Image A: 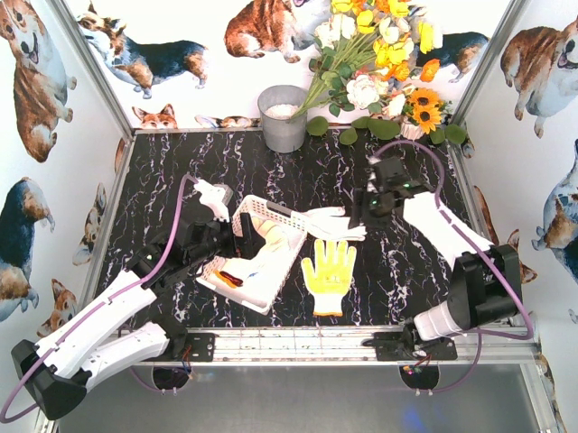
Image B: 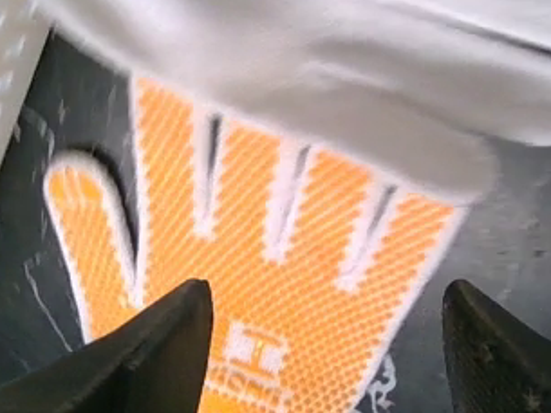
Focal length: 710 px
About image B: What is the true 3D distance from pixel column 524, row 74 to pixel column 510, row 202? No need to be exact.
~4 centimeters

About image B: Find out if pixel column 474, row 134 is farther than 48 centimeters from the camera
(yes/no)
No.

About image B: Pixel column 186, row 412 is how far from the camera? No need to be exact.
Maybe 13 centimeters.

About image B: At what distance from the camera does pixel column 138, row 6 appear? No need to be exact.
I'd say 21 centimeters.

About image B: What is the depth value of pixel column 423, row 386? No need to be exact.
Somewhere near 27 centimeters.

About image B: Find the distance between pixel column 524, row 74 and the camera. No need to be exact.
It's roughly 20 centimeters from the lens.

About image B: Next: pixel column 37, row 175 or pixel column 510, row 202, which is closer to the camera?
That's pixel column 510, row 202.

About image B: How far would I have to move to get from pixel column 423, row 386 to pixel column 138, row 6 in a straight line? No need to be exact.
17 centimeters or so.

